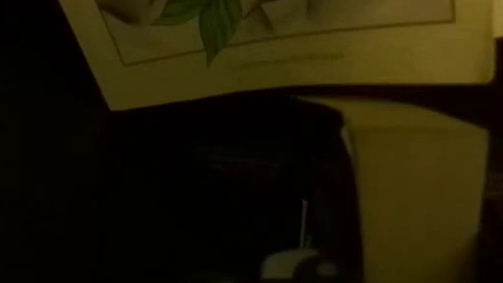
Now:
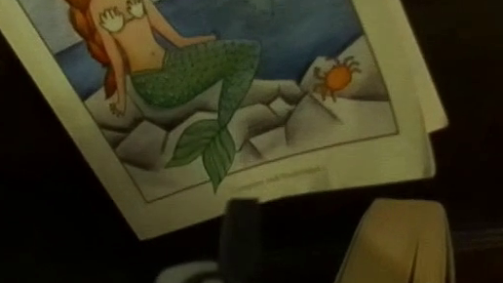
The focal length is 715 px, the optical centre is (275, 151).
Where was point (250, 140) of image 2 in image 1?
[261, 5]
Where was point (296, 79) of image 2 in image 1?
out of view
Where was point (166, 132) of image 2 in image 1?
out of view
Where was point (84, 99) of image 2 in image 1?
out of view
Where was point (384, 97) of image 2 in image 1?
out of view
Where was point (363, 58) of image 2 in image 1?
out of view
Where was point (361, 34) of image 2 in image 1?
out of view
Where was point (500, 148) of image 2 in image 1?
out of view
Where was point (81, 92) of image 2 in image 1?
out of view
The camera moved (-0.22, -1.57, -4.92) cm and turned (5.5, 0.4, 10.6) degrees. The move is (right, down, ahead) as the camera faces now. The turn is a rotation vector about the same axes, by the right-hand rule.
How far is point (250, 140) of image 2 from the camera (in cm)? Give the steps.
Same point in image 1: (261, 5)
Lens distortion: small
Corrected for the turn = (261, 5) rotated by (-5.5, -0.4, -10.6) degrees = (236, 80)
Parallax in y = 80 − 140 = -60 px
Pixels from centre = 80 − 151 = -71 px
Depth = (focal length × move down − pixels from centre × move ahead) / parallax = (715 × (-1.57) − (-71) × (-4.92)) / (-60) = (-1122.55 − 349.32) / (-60) = -1471.87 / (-60) = 24.5 cm
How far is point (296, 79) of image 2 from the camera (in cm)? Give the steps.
Same point in image 1: out of view, so can't triangulate
Depth ≈ 23.2 cm
